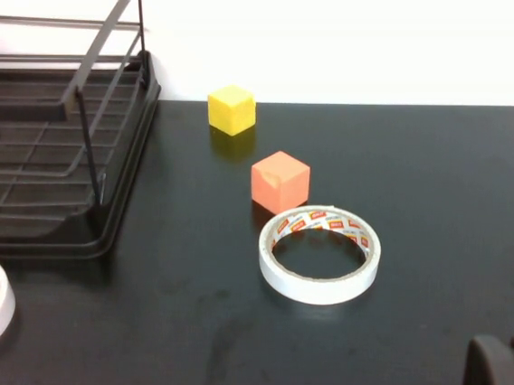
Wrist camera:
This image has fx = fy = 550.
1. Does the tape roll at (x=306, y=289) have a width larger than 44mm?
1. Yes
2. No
1
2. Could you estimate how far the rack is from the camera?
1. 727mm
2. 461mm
2
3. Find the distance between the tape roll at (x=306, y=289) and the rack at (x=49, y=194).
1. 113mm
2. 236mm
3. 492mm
2
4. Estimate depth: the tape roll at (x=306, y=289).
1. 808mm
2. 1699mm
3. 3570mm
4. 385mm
4
